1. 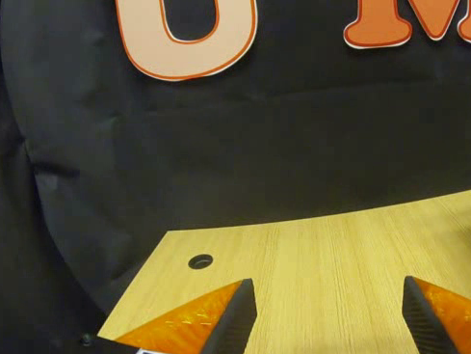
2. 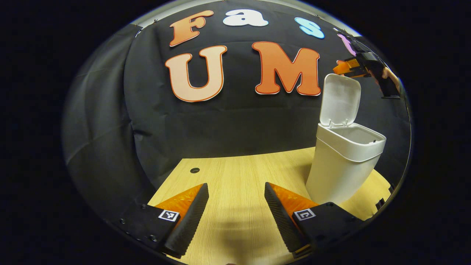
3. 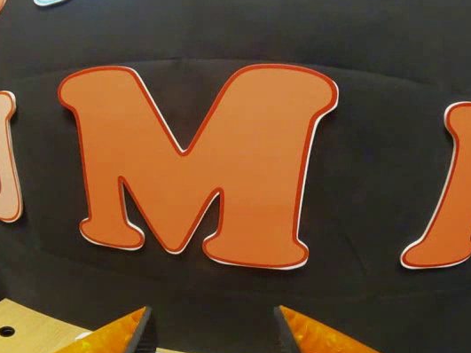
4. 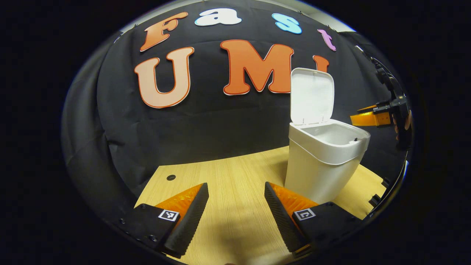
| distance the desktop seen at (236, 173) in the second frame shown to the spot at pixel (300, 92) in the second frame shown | 52.9 centimeters |
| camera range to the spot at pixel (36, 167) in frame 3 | 38.8 centimeters |
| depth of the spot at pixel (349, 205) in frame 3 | 35.1 centimeters |
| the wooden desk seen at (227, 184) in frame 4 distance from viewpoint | 46.3 centimeters |
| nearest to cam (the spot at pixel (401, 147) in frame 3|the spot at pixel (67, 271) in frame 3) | The spot at pixel (401, 147) in frame 3 |
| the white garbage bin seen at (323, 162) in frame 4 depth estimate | 17.7 centimeters |
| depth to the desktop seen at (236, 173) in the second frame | 52.5 centimeters |
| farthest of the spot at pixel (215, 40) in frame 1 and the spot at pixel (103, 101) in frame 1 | The spot at pixel (103, 101) in frame 1 |
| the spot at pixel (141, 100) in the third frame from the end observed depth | 39.4 centimeters |
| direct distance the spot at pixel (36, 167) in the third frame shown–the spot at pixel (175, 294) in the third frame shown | 34.1 centimeters |
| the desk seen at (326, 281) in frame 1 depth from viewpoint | 46.8 centimeters |
